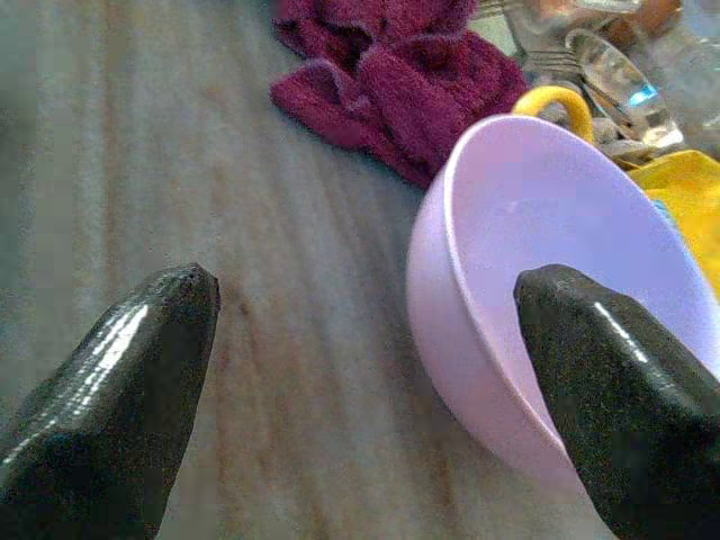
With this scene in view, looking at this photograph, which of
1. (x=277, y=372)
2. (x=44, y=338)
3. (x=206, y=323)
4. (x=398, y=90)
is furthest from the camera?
(x=398, y=90)

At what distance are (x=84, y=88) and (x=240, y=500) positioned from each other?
142mm

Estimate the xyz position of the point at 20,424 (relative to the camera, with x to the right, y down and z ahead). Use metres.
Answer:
(-0.041, 0.020, 0.056)

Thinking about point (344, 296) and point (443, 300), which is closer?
point (443, 300)

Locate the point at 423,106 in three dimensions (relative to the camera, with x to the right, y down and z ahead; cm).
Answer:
(2.6, -6.4, 18.5)

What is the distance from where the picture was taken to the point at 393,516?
13.7 cm

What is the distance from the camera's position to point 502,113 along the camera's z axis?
0.217m

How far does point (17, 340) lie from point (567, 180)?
0.195 meters

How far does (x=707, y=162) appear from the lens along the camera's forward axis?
0.265m

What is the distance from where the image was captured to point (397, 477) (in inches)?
5.65

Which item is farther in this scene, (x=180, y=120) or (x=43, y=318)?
(x=180, y=120)

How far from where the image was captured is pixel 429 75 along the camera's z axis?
8.29 inches

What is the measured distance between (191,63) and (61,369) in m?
0.154

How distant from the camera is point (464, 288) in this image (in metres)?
0.114

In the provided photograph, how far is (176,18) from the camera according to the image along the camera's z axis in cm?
18.9

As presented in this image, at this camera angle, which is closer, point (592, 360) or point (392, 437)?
point (592, 360)

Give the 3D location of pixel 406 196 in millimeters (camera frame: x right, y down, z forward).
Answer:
(21, -30, 202)

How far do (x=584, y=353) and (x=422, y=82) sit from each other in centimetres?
14.3

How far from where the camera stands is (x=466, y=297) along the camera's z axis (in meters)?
0.112

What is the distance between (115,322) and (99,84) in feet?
0.413

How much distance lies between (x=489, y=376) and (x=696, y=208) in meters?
0.236

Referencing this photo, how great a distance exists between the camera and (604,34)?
1.318 ft

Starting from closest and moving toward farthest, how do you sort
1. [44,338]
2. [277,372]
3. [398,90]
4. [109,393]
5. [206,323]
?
[109,393]
[206,323]
[44,338]
[277,372]
[398,90]
